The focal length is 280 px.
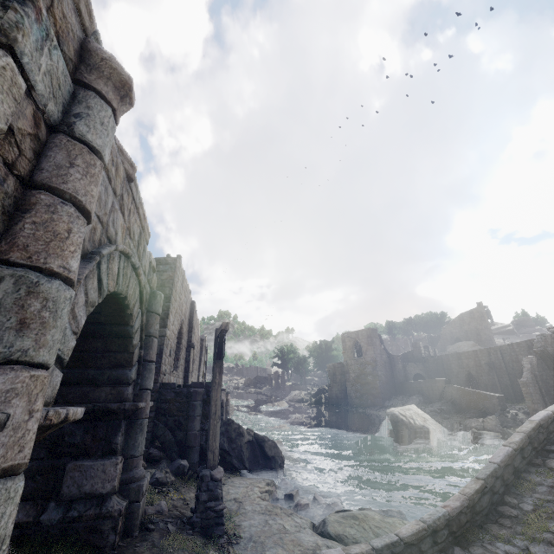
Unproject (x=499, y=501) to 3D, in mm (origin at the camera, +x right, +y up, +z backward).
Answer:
(5818, -5863, -7230)

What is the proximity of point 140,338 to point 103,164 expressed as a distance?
4.80 meters

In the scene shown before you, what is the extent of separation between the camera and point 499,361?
35.9 meters

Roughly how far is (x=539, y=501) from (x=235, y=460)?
11584 millimetres

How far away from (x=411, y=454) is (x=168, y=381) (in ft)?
68.9

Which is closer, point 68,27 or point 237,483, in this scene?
point 68,27

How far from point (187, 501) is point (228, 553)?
2.07 metres

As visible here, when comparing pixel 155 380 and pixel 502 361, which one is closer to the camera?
pixel 155 380

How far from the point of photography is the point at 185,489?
8469 millimetres

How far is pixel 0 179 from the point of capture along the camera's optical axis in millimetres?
1831

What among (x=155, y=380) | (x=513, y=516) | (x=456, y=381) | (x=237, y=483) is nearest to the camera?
(x=513, y=516)

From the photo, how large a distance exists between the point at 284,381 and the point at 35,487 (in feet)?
228

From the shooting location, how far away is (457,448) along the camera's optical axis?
23.1 metres

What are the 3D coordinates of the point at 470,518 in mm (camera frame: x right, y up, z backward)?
(4821, -6007, -6902)

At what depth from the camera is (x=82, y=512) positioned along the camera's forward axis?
4.95 metres

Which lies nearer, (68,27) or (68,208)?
(68,208)

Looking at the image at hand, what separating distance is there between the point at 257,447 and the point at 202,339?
17.5 metres

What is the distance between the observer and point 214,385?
7758mm

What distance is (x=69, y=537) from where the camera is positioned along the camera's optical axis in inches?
172

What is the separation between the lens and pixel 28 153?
209cm

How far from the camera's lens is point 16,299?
1.81 metres

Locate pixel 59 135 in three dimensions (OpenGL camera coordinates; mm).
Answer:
(-1845, 1200, -2348)

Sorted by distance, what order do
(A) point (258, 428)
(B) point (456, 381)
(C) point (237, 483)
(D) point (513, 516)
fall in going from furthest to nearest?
(B) point (456, 381) > (A) point (258, 428) > (C) point (237, 483) > (D) point (513, 516)
